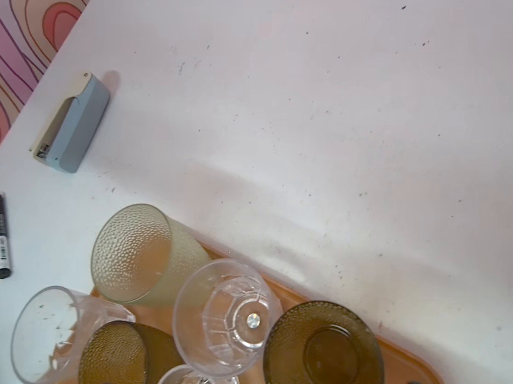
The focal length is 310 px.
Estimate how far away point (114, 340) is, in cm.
27.7
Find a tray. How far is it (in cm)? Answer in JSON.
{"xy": [405, 367], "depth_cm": 26.4}
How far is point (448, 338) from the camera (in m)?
0.26
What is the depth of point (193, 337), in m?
0.26
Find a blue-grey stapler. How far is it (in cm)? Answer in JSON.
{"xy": [58, 149], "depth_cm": 45.2}
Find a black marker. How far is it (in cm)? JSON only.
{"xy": [0, 231], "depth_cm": 47.4}
